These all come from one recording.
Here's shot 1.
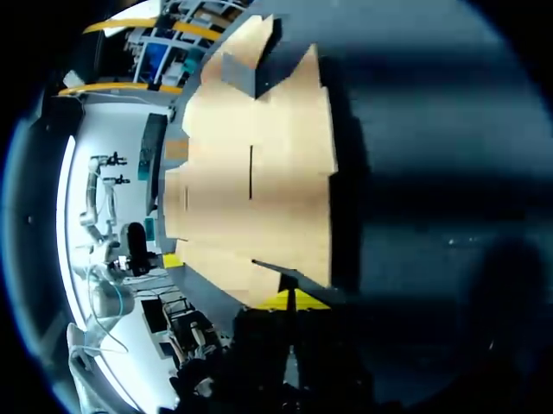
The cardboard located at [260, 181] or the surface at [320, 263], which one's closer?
The surface at [320, 263].
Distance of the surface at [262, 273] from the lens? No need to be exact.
122 millimetres.
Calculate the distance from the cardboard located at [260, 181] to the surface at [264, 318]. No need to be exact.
86 millimetres.
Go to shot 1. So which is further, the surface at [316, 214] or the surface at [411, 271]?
The surface at [316, 214].
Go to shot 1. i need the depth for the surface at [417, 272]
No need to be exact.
62 millimetres.
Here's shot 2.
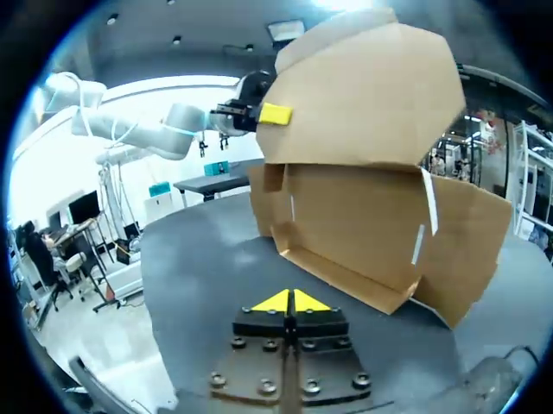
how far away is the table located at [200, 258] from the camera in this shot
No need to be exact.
290 millimetres.
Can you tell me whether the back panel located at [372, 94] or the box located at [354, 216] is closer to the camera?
The back panel.
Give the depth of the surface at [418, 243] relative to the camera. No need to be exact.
143 millimetres.
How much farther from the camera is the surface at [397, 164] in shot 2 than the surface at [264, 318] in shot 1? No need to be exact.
29 millimetres.
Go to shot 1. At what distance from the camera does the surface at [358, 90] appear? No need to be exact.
75 millimetres.
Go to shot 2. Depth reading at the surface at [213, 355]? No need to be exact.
123 millimetres.
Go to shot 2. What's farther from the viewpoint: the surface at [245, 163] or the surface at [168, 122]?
The surface at [245, 163].
